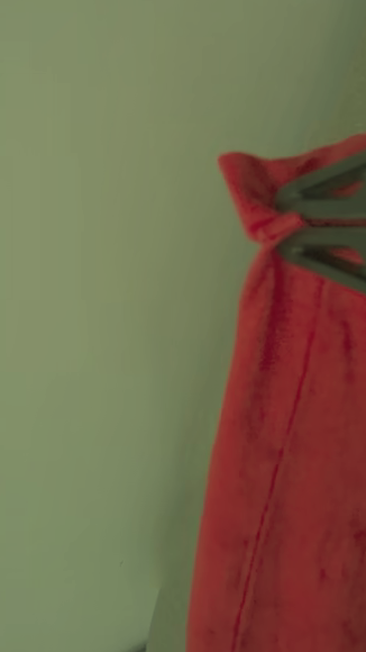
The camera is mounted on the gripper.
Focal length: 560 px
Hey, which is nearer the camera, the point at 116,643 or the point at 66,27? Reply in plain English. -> The point at 66,27, by the look of it.
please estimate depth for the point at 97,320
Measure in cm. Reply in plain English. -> 65.2 centimeters or so.
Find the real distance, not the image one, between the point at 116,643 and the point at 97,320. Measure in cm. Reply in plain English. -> Close to 69.7 centimeters.
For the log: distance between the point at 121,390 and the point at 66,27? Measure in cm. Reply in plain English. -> Estimated: 43.0 centimeters.
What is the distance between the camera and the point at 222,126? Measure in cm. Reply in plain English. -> Approximately 58.9 centimeters.
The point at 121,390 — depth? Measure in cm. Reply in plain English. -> Estimated at 72.8 centimeters.
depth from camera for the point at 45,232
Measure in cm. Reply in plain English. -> Depth: 56.4 centimeters.
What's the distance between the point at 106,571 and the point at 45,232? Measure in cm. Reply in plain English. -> About 59.2 centimeters apart.
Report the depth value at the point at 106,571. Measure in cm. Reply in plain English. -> Close to 93.2 centimeters.
